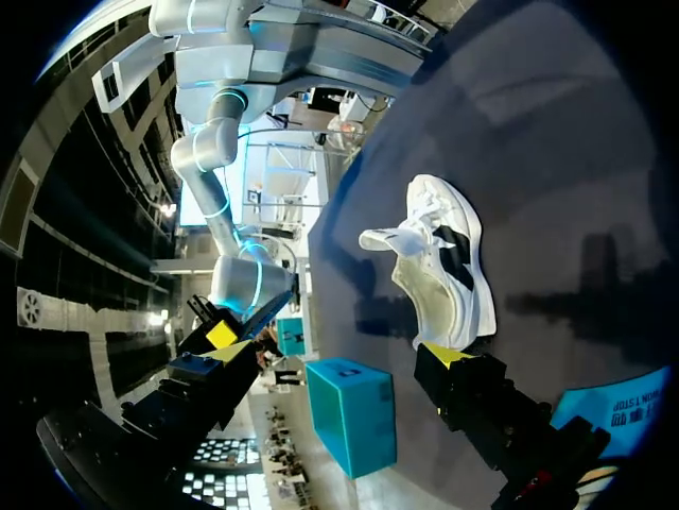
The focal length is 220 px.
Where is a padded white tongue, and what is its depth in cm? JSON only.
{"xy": [404, 241], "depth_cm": 25.7}
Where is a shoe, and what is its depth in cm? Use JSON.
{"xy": [437, 241], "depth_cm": 27.9}
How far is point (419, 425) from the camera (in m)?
0.37
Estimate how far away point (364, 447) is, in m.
0.41
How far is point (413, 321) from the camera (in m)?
0.43
